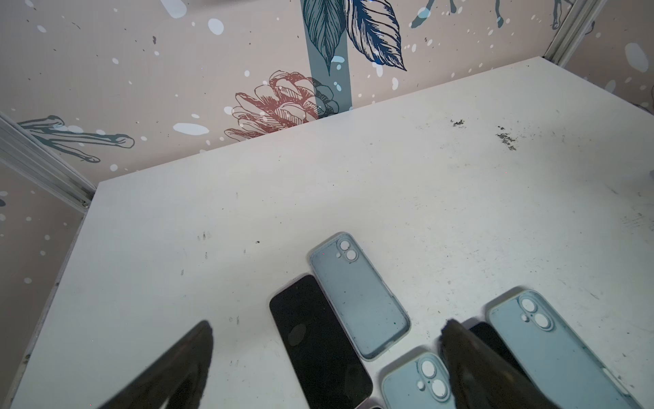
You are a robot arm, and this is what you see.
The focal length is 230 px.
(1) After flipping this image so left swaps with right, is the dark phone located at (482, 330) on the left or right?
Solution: left
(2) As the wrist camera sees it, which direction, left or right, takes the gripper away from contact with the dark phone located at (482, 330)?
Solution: left
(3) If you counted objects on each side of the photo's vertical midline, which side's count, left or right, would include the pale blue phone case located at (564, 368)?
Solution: right
